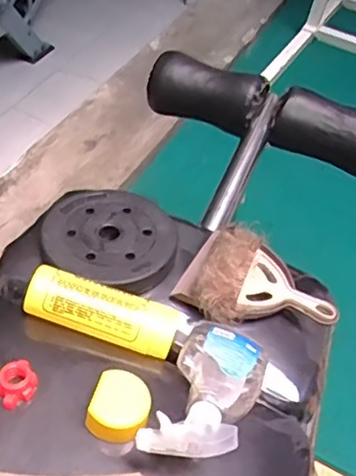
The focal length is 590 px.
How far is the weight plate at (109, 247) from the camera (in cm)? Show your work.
Endpoints: (39, 240), (178, 240)
Real size ≈ 19.0 cm
Apparent size = 178 - 39 = 139 px
Depth = focal length · real size / apparent size = 590 · 19.0 / 139 = 80.6 cm
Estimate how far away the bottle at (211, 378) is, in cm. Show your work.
Endpoints: (241, 333), (178, 457)
Real size ≈ 14.8 cm
Apparent size = √((241 - 178)² + (457 - 333)²) = 139 px
Depth = focal length · real size / apparent size = 590 · 14.8 / 139 = 62.8 cm
